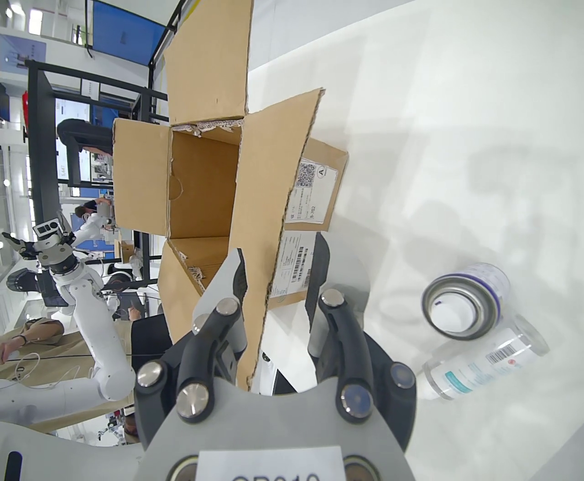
| the point at x=493, y=405-the point at x=204, y=66 closer to camera | point at x=493, y=405 |
| lens-to-point at x=341, y=442 distance (centimeters) | 5 |
| less depth (the point at x=450, y=51 vs the point at x=377, y=334) | point at x=450, y=51 |
| estimated 3D distance, the point at x=377, y=334 to the point at x=278, y=291 (centimeters) | 14 |
| the point at x=278, y=291 observed depth (centimeters) | 31 |
| measured depth of the point at x=344, y=438 (centimeters) | 5 |
